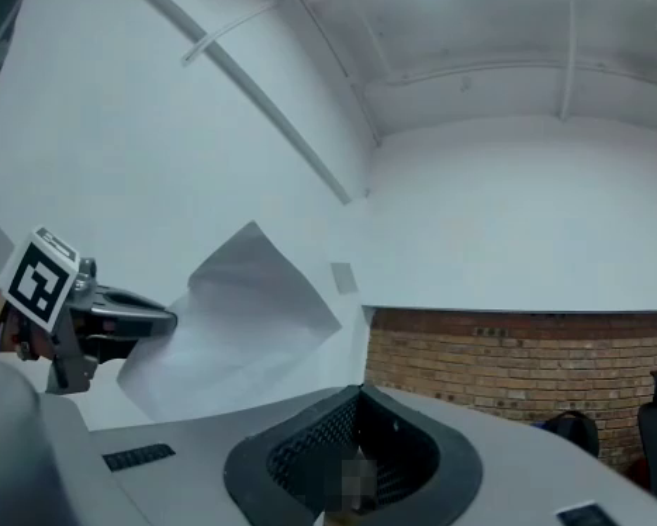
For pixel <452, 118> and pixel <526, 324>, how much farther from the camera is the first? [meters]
0.67
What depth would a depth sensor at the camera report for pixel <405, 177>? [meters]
1.59
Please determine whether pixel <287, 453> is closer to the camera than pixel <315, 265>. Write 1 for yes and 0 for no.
1
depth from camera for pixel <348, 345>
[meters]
1.24
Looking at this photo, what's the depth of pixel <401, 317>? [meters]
1.34
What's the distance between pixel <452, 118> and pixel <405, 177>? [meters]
0.77
